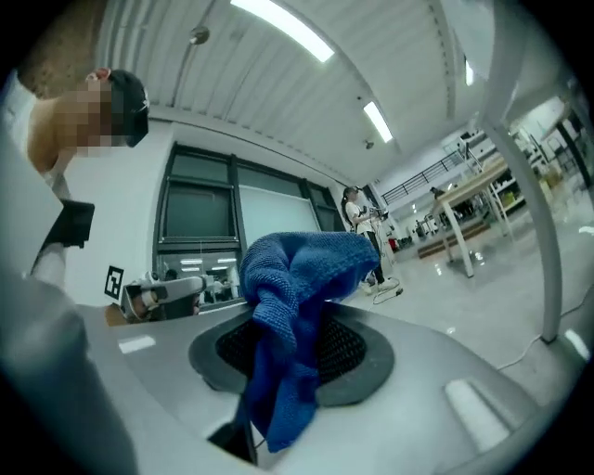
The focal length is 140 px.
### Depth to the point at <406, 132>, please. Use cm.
227.9cm

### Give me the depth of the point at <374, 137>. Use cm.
245.7cm

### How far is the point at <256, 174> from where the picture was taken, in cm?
228.7cm

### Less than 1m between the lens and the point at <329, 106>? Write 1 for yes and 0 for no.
0

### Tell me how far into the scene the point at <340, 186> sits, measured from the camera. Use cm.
350.7cm

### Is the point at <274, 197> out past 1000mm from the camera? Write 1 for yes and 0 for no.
1

